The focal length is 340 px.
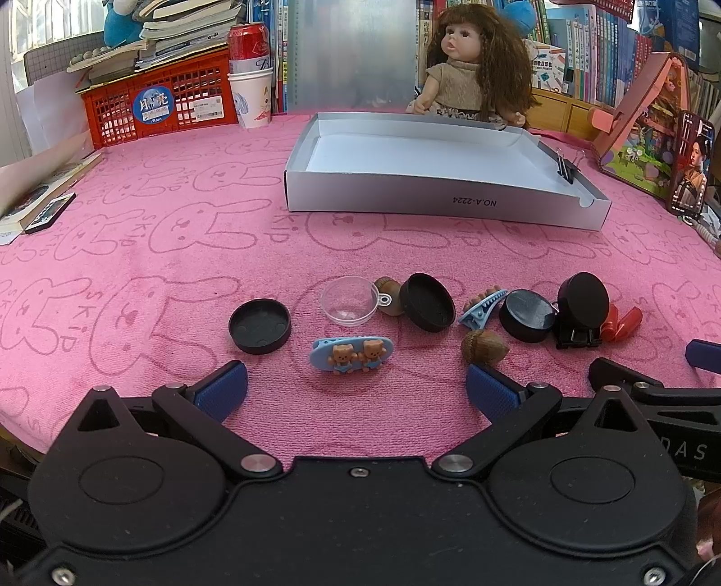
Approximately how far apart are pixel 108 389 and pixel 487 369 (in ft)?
0.445

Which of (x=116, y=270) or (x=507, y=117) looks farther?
(x=507, y=117)

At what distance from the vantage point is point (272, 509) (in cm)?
4.7

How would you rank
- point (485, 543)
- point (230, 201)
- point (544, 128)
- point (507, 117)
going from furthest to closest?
point (544, 128), point (507, 117), point (230, 201), point (485, 543)

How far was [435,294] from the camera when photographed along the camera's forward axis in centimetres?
18.7

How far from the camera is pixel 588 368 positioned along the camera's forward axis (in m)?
0.157

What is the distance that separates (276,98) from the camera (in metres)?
0.528

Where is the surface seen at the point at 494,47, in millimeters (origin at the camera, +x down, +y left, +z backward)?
(-347, -197, -373)

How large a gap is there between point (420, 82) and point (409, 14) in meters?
0.136

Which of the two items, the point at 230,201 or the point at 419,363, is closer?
the point at 419,363

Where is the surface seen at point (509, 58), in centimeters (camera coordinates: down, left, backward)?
(-33.1, -22.1, -37.6)

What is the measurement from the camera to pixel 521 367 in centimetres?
16.0

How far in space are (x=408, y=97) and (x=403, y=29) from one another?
13.3 cm

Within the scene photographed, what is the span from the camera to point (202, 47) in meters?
0.426

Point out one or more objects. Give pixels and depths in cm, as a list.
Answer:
- blue bear clip (350, 355): 15.2 cm
- grey box (446, 201): 25.8 cm

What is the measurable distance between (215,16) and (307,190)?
1.519ft

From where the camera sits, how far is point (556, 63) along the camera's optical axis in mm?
461

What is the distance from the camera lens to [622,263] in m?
0.235
